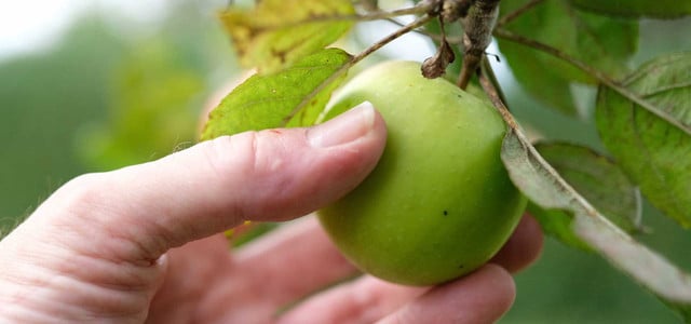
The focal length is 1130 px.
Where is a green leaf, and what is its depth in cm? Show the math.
Location: (281, 96)
Edges: (202, 134), (350, 61)
Apparent size = √((350 - 202)² + (134 - 61)²) = 165 px
Real size ≈ 4.5 cm
Distance = focal length × real size / apparent size = 1130 × 4.5 / 165 = 30.8 cm
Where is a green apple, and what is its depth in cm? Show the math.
Location: (425, 181)
Edges: (417, 63), (428, 283)
Apparent size = √((428 - 417)² + (283 - 63)²) = 220 px
Real size ≈ 5.9 cm
Distance = focal length × real size / apparent size = 1130 × 5.9 / 220 = 30.3 cm
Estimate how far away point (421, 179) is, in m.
0.297
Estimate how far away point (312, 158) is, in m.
0.299
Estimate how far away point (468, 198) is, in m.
0.299
